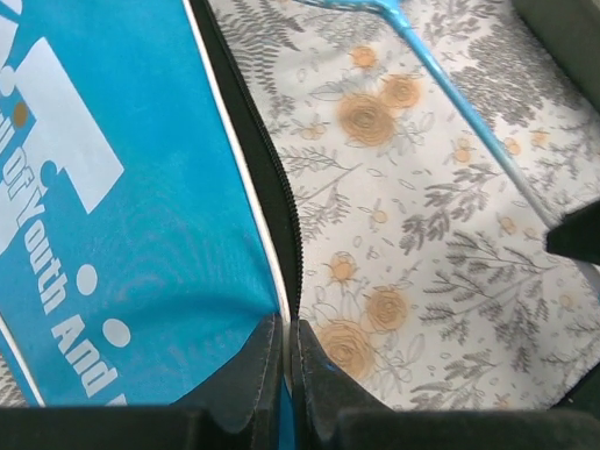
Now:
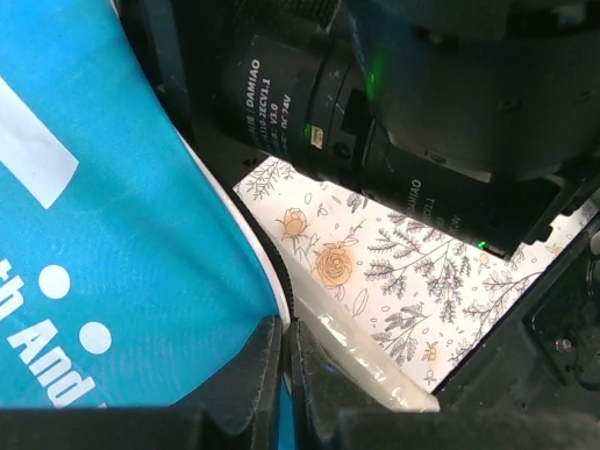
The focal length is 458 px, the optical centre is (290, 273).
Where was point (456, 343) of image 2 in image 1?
[533, 396]
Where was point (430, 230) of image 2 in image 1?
[497, 271]
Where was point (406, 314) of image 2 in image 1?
[470, 362]
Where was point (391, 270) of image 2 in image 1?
[451, 314]
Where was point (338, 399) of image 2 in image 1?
on the gripper
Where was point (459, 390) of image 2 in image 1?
out of view
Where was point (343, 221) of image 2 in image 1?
[396, 264]
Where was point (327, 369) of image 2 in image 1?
on the gripper
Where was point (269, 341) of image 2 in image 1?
on the gripper
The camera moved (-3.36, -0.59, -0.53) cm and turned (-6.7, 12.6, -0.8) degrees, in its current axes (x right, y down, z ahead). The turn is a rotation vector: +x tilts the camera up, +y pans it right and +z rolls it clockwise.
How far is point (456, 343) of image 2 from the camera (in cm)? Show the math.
Match in image 1: (533, 396)
Lens distortion: small
Without the rotation = (533, 396) rotated by (6.7, -12.6, 0.8) degrees = (411, 335)
Disparity in x = 411 - 456 = -45 px
Pixels from centre = 411 - 290 = 121 px
Depth = (focal length * move right - pixels from centre * move ahead) / disparity = (458 * (-3.36) - 121 * (-0.53)) / (-45) = (-1538.88 - (-64.13)) / (-45) = -1474.75 / (-45) = 32.8 cm
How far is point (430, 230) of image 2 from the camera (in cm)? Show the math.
Match in image 1: (497, 271)
Lens distortion: small
Without the rotation = (497, 271) rotated by (6.7, -12.6, 0.8) degrees = (386, 221)
Disparity in x = 386 - 430 = -44 px
Pixels from centre = 386 - 290 = 96 px
Depth = (focal length * move right - pixels from centre * move ahead) / disparity = (458 * (-3.36) - 96 * (-0.53)) / (-44) = (-1538.88 - (-50.88)) / (-44) = -1488 / (-44) = 33.8 cm
